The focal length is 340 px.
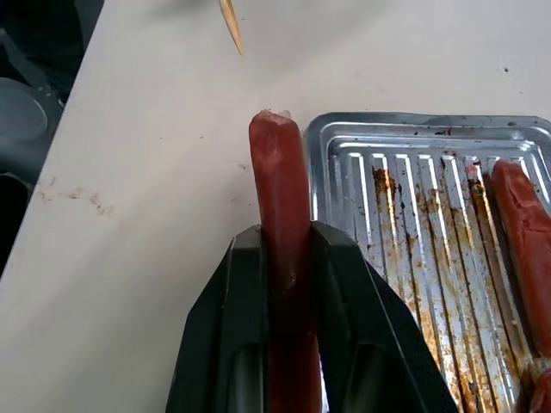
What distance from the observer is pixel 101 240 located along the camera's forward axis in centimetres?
16.4

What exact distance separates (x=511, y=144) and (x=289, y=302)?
0.572 ft

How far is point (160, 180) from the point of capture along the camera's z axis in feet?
0.59

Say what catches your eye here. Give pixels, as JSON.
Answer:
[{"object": "skewer", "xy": [231, 24]}]

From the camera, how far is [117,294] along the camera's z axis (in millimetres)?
156

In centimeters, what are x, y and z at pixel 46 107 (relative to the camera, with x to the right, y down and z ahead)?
(-23.6, -10.3, 35.4)

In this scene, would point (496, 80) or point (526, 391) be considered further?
point (496, 80)

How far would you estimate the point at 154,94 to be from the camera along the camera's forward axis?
0.20 m

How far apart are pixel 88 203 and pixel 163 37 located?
0.12 meters

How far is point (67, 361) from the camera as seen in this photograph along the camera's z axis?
142 millimetres

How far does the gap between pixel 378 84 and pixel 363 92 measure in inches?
0.45

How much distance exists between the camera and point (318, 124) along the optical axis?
0.603 ft

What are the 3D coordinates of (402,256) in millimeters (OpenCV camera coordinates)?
(63, 25, 162)

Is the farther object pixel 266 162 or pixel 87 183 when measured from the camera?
pixel 87 183

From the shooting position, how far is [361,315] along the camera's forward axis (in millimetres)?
61

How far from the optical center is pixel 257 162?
94mm

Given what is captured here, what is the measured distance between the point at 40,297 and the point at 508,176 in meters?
0.23

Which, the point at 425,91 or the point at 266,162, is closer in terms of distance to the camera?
the point at 266,162
